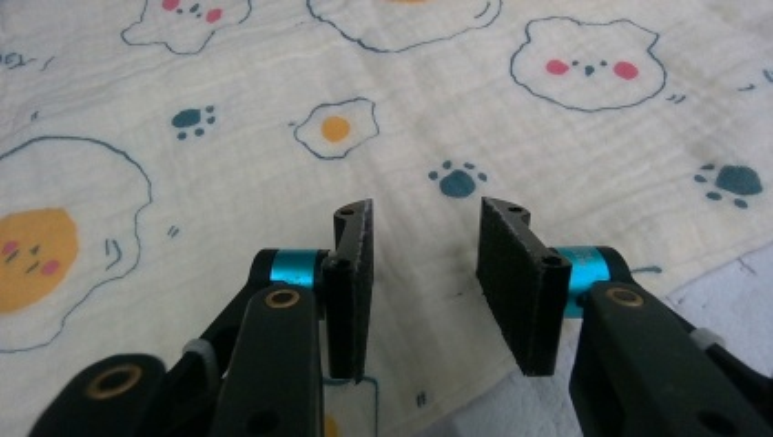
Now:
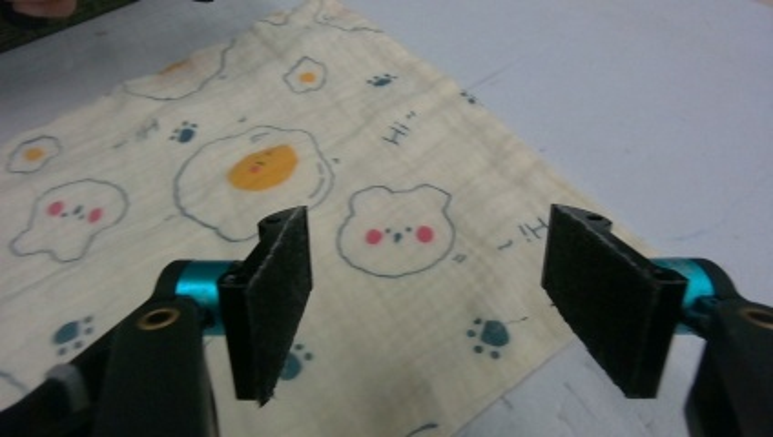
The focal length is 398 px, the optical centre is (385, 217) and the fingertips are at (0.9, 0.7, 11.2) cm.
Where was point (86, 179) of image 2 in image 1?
out of view
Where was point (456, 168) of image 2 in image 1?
[663, 8]
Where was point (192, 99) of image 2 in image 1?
out of view
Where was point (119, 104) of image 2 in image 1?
out of view
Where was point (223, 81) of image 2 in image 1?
out of view
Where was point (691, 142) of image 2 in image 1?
out of view
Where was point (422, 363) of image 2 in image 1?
[639, 200]
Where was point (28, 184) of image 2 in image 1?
out of view
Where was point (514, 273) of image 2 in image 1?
[762, 118]
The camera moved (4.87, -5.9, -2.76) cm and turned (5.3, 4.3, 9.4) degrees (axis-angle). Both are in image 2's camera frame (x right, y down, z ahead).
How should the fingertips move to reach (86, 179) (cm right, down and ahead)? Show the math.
Match in image 1: out of view, so can't triangulate
Depth by eye ≈ 22.1 cm
Right of the camera ≈ -16.8 cm
Down from the camera ≈ -2.2 cm
Offset = (right, down, depth) - fingertips = (-16.8, -2.2, 22.1) - (0.9, 0.7, 11.2) = (-17.7, -2.9, 10.9) cm
Would the fingertips close on that exact spot? no
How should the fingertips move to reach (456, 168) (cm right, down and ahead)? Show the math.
Match in image 1: (663, 8)
Lens distortion: small
Without the rotation = (663, 8) rotated by (-5.3, -4.3, -9.4) degrees = (579, 25)
Parallax in y = 25 - 168 = -143 px
Pixels from centre = 25 - 217 = -192 px
Depth = (focal length × move down - pixels from centre × move ahead) / parallax = (398 × (-5.9) - (-192) × (-2.76)) / (-143) = (-2348.2 - 529.92) / (-143) = -2878.12 / (-143) = 20.1 cm
Right of the camera = (x - centre x) × depth / focal length = (456 - 385) × 20.1 / 398 = 3.6 cm
Down from the camera = (y - centre y) × depth / focal length = (168 - 217) × 20.1 / 398 = -2.5 cm
Offset = (right, down, depth) - fingertips = (3.6, -2.5, 20.1) - (0.9, 0.7, 11.2) = (2.7, -3.2, 8.9) cm
Would the fingertips close on that exact spot? no
